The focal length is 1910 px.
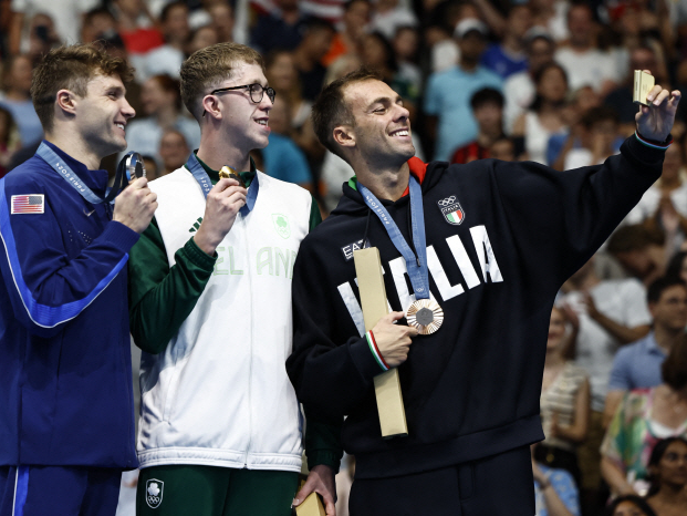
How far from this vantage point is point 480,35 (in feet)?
65.5

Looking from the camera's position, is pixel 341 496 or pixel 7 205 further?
pixel 341 496

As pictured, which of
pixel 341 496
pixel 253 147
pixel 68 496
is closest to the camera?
pixel 68 496

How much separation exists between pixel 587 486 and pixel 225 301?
5823 mm

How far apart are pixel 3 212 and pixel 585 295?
8.25 m

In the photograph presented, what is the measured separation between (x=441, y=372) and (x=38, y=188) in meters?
1.66

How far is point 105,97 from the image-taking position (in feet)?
25.3

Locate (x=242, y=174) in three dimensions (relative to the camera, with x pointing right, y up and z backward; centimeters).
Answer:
(-42, 35, -802)

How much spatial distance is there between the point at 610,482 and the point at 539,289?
197 inches

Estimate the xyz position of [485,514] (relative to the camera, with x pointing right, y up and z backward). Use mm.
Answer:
(517, -936, -6966)

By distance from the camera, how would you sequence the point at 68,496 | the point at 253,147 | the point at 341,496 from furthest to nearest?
the point at 341,496
the point at 253,147
the point at 68,496

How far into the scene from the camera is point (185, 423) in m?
7.19

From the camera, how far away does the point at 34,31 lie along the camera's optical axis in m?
20.0

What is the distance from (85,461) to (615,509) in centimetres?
520

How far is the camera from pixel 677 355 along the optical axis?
12.5 meters

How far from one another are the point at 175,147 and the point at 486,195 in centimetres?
786

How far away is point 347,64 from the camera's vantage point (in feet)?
61.4

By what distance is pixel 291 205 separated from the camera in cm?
817

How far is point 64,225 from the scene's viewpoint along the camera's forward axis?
7.11 meters

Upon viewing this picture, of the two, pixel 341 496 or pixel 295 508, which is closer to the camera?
pixel 295 508

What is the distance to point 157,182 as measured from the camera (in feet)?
26.0

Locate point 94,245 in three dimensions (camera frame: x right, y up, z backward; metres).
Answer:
(-0.89, 0.05, -6.85)
